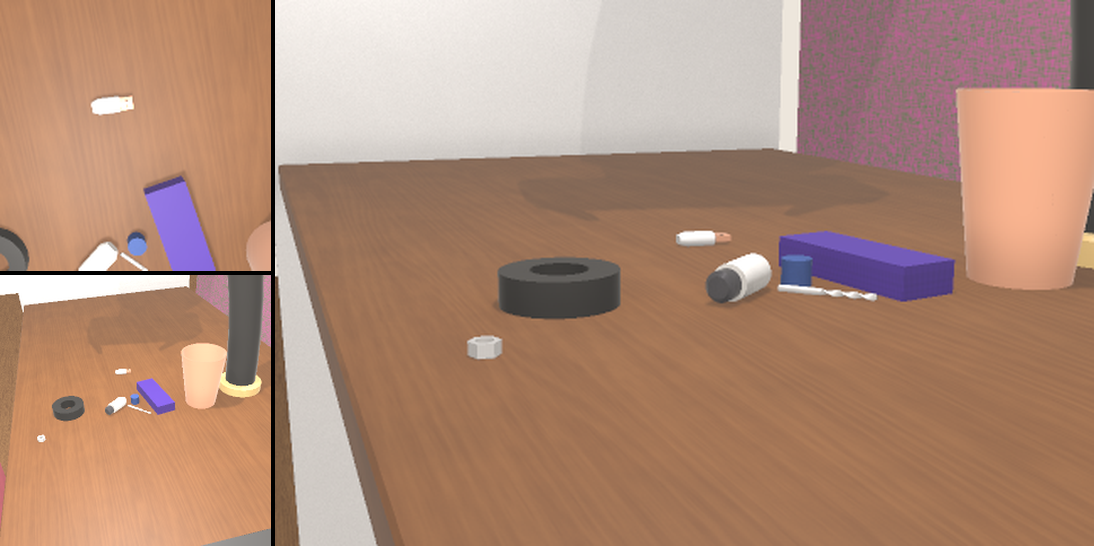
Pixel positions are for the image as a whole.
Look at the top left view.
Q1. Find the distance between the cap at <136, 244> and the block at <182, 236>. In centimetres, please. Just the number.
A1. 4.4

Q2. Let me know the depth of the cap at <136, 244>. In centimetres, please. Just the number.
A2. 42.1

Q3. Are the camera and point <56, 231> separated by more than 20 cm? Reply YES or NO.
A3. YES

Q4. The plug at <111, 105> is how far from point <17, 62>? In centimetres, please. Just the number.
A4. 9.5

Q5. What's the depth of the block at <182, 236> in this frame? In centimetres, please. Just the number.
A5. 42.0

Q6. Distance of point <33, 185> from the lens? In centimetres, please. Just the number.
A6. 42.1

